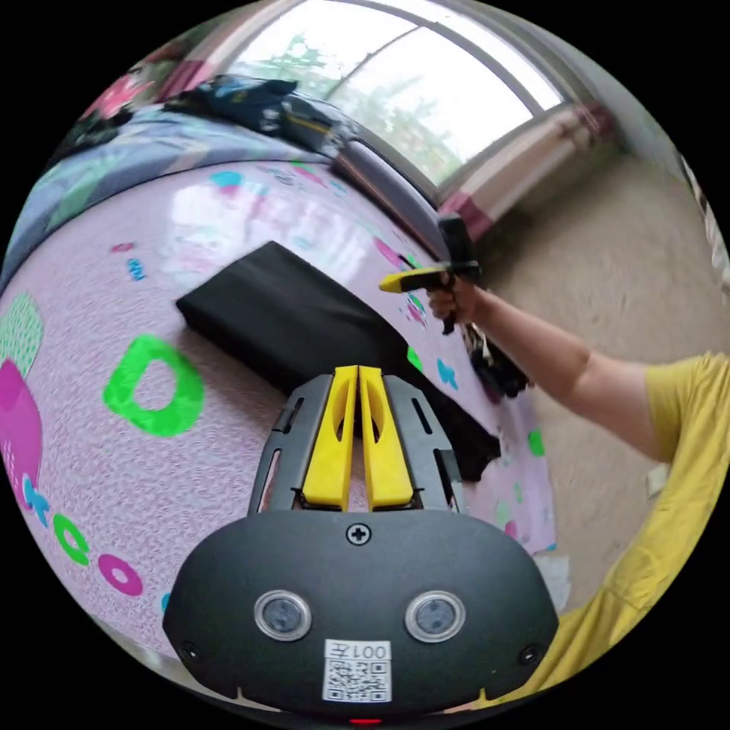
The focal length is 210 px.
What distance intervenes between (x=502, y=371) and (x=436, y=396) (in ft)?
1.56

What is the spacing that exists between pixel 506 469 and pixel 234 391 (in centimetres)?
77.7

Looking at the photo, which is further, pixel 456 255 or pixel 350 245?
pixel 350 245

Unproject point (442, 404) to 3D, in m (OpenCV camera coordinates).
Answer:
(0.151, 0.072, 0.420)

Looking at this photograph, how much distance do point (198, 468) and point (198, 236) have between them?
32.6cm

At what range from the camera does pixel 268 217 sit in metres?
0.37

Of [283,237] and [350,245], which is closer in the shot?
[283,237]

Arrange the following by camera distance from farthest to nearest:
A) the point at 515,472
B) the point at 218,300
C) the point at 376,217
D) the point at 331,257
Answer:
the point at 376,217
the point at 515,472
the point at 331,257
the point at 218,300

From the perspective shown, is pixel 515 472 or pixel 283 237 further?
pixel 515 472

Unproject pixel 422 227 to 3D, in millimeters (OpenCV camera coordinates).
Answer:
(327, -858, 1115)

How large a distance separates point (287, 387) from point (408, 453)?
176 millimetres

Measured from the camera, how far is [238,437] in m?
0.17

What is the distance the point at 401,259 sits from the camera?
773 mm

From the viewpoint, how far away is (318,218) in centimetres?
51.0

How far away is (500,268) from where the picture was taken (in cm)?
137.2

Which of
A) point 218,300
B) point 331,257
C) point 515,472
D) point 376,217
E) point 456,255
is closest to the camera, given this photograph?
point 218,300

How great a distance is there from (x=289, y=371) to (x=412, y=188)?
1406 millimetres

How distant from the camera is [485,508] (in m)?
0.40

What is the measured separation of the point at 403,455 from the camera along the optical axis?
0.08 meters

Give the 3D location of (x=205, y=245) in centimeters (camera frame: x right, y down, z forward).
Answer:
(-24.5, -18.6, 23.3)

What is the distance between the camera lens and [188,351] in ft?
0.56

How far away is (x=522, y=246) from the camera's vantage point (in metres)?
1.25

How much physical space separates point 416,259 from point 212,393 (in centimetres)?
99.9
